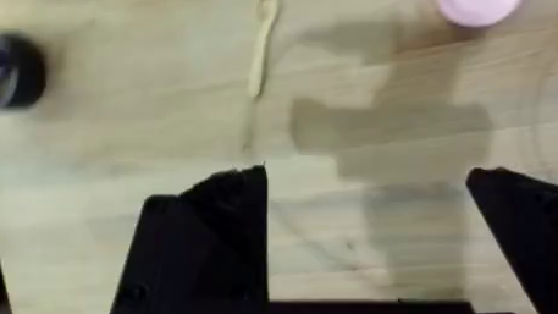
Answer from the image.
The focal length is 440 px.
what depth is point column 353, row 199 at roughly 49.1 centimetres
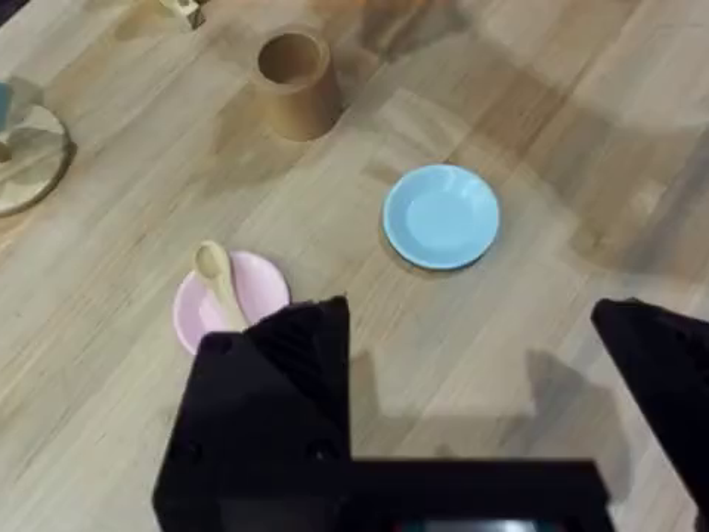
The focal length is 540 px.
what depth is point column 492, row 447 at roughly 32.7 centimetres
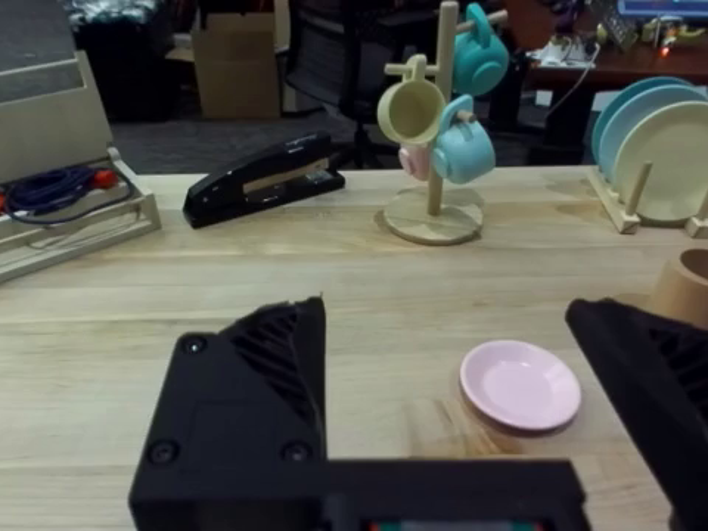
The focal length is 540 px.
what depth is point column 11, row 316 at roughly 43.1 centimetres
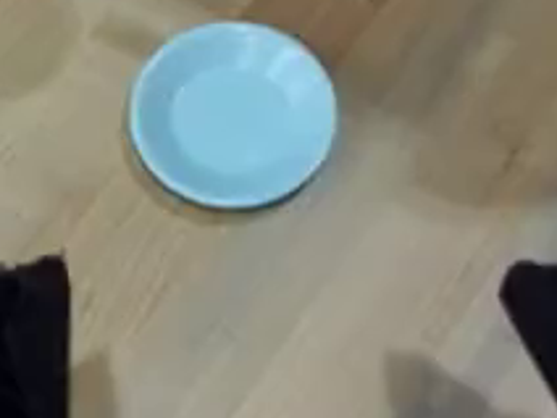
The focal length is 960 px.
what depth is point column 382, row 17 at roughly 41.1 centimetres
